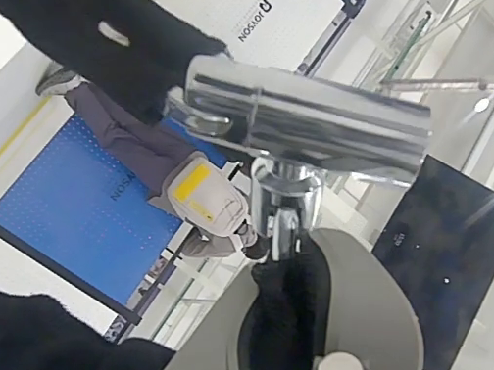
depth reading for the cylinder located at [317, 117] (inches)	4
